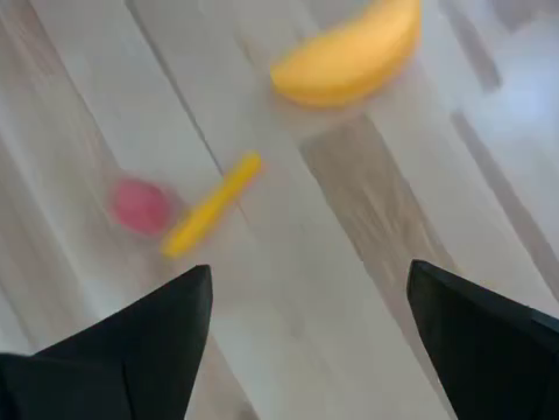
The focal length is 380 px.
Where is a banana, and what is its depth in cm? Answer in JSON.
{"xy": [344, 63], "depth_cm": 18.4}
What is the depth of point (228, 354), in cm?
19.2
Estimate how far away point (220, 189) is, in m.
0.191
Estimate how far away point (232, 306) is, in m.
0.195
